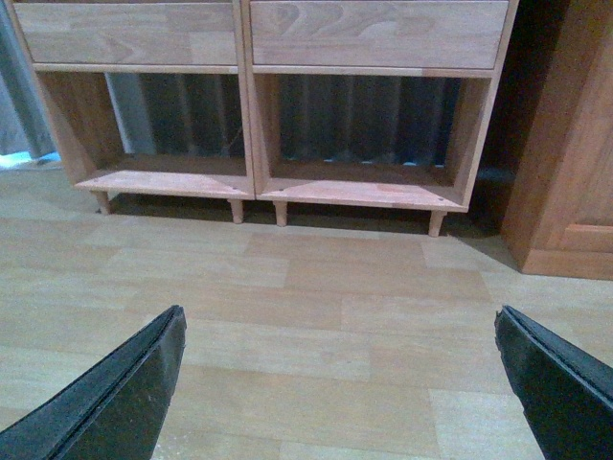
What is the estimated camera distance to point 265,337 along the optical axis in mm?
810

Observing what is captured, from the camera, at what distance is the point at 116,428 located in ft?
0.231

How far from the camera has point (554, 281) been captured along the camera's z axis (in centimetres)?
95.1

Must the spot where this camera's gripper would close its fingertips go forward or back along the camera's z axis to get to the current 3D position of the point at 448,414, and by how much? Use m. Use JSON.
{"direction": "forward", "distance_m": 0.556}

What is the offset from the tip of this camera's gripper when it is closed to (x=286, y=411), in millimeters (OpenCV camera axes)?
(-43, 289, 568)

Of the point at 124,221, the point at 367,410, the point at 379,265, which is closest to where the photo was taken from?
the point at 367,410

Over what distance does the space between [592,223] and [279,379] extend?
80.3 centimetres

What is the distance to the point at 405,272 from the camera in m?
0.988

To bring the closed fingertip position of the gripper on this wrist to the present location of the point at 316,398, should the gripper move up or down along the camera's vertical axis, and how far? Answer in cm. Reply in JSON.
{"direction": "down", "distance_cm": 27.4}

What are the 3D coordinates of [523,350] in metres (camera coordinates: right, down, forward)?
(0.051, 0.027, 0.089)

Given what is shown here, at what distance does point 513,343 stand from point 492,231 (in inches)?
46.04

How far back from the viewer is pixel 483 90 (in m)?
0.936

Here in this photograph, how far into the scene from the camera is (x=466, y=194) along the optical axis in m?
1.069

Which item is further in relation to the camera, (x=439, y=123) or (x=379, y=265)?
(x=439, y=123)

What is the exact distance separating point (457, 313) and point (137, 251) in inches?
33.89

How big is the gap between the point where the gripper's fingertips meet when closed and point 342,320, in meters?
0.772

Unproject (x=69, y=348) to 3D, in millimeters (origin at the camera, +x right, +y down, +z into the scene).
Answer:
(-496, 238, 790)

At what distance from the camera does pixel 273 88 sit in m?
1.136

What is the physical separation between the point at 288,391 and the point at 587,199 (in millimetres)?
785

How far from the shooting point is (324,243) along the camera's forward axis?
3.624ft

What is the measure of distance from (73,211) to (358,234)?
0.956 metres

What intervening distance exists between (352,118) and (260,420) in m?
0.981

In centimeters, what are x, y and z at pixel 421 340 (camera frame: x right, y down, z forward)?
(24.2, 22.2, 79.8)

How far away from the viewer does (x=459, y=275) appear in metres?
0.973

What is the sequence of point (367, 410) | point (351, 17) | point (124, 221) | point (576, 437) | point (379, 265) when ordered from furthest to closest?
point (124, 221)
point (379, 265)
point (351, 17)
point (367, 410)
point (576, 437)

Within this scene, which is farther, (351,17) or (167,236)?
(167,236)

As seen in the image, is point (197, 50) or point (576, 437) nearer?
point (576, 437)
